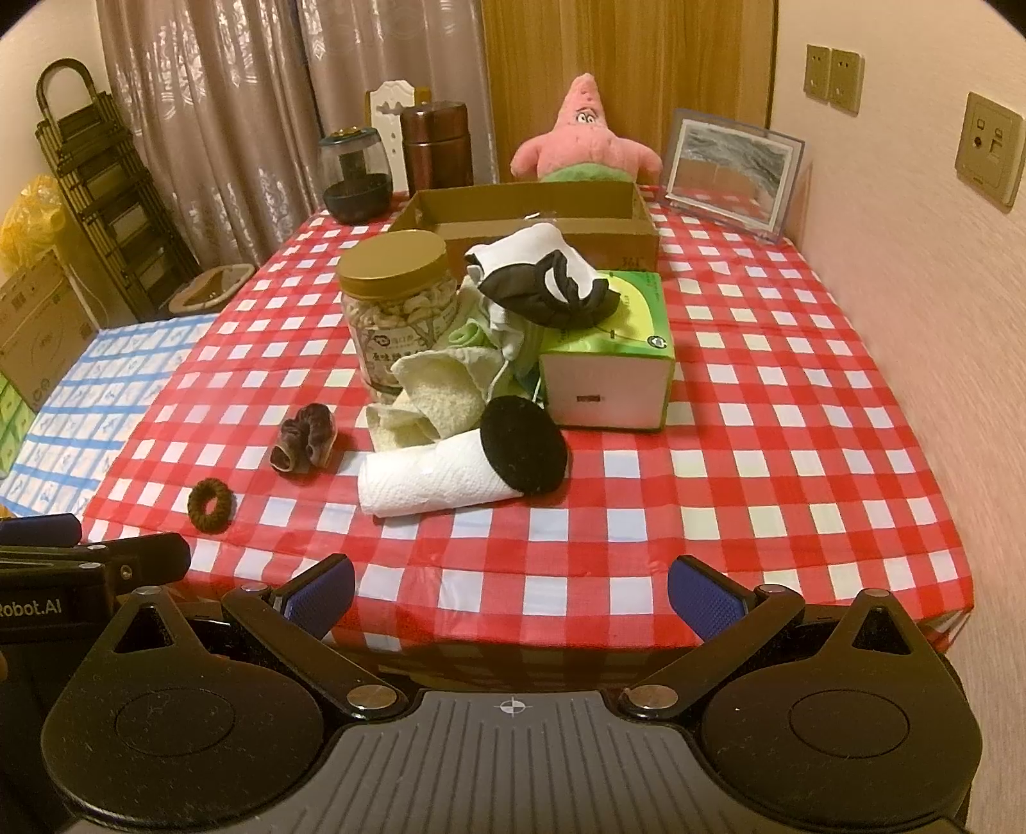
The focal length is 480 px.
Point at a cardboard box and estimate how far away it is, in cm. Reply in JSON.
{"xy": [607, 374], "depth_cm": 33.9}
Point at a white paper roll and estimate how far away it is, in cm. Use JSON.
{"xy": [450, 473], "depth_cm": 33.6}
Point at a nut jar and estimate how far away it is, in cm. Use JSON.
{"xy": [397, 282], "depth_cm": 33.5}
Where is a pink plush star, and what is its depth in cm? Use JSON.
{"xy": [582, 137], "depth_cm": 61.0}
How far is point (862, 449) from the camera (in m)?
0.345
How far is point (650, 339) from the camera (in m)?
0.329
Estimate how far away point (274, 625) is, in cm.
7.2
